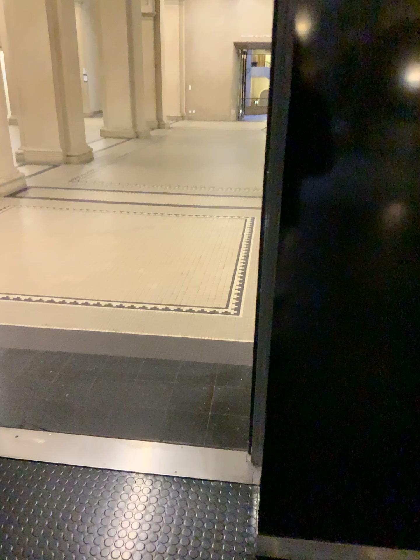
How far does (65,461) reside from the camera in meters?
1.82

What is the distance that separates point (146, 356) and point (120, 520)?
3.36 feet

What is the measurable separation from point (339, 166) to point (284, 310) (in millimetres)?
364

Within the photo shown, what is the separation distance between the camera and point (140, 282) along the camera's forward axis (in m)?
3.48

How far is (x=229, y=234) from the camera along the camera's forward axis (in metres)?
4.57

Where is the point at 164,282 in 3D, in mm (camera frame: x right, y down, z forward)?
(-337, 62, 3479)

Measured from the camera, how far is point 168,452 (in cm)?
186

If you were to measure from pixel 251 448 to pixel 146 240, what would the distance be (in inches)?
112

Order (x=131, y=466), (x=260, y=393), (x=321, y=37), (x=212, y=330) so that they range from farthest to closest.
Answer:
(x=212, y=330) → (x=131, y=466) → (x=260, y=393) → (x=321, y=37)

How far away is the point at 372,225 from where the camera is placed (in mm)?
1055

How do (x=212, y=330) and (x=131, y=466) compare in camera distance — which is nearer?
(x=131, y=466)

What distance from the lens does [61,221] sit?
4.96 m

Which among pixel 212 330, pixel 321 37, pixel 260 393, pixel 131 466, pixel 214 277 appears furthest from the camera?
pixel 214 277

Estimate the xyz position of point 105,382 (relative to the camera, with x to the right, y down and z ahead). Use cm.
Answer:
(-51, 54, 230)

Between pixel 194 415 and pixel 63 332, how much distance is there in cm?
108

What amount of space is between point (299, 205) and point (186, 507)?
46.2 inches

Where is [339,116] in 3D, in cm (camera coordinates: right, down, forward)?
(27, -33, 96)

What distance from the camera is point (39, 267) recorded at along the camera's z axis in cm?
375

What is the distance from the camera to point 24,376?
234 centimetres

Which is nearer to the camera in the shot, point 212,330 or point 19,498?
point 19,498

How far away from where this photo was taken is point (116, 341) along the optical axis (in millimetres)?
2668

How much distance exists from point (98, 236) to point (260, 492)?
3418 millimetres
